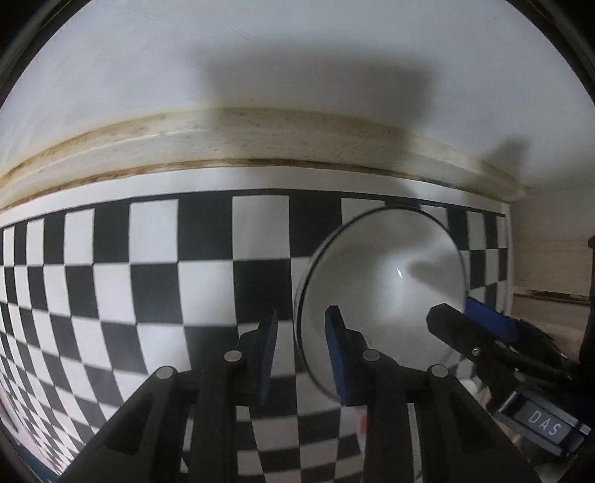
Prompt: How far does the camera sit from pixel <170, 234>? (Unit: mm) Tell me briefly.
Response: The camera sees pixel <170, 234> at a depth of 145 millimetres.

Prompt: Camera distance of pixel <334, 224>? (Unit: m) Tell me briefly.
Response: The range from the camera to pixel <334, 224> is 0.17 metres.

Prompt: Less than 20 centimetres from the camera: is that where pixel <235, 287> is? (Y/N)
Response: Y

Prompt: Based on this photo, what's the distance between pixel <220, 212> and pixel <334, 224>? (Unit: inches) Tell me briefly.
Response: Pixel <220, 212> and pixel <334, 224> are 3 inches apart.

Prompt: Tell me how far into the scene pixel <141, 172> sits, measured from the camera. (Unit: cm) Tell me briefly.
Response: The camera sees pixel <141, 172> at a depth of 14 centimetres.

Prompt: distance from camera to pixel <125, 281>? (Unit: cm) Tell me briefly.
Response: Along the camera's viewing axis, pixel <125, 281> is 14 centimetres out.

